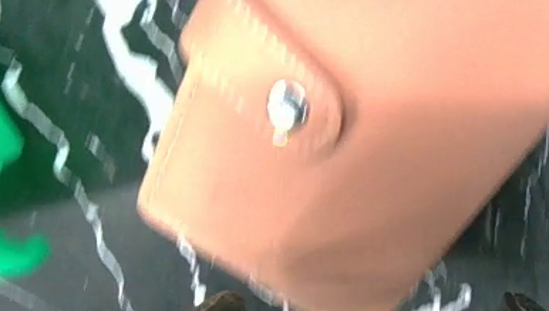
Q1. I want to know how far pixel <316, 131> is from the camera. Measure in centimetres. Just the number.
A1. 14.1

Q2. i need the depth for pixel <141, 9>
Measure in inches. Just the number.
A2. 6.6

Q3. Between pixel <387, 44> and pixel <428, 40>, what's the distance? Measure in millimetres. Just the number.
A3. 9

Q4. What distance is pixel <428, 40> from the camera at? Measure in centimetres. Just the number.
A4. 12.6

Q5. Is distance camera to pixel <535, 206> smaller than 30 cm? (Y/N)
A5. Y

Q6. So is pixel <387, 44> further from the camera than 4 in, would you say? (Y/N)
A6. Y

